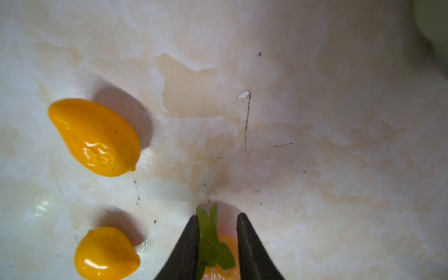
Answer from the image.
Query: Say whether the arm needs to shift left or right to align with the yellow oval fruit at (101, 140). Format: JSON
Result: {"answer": "left"}
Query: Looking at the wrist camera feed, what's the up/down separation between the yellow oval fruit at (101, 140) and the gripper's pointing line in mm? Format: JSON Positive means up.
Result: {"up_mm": 56}
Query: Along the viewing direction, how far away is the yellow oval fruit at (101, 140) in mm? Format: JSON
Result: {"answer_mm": 64}
